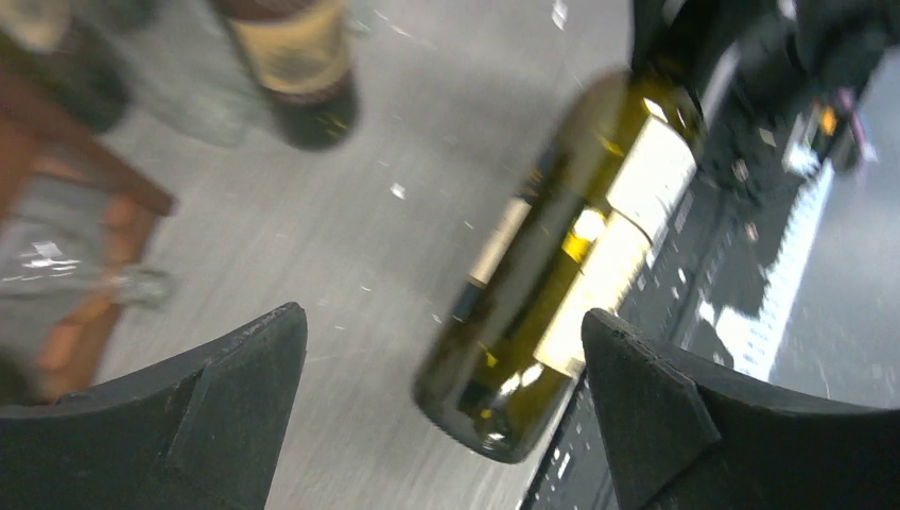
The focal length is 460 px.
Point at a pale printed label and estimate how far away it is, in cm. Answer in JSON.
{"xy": [613, 262], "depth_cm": 21.4}
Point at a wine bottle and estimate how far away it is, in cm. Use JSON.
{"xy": [567, 249], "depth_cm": 21.6}
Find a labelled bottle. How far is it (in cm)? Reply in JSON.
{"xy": [54, 50], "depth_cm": 29.1}
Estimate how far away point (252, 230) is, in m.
0.354
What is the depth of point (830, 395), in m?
0.353
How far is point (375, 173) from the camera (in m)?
0.374
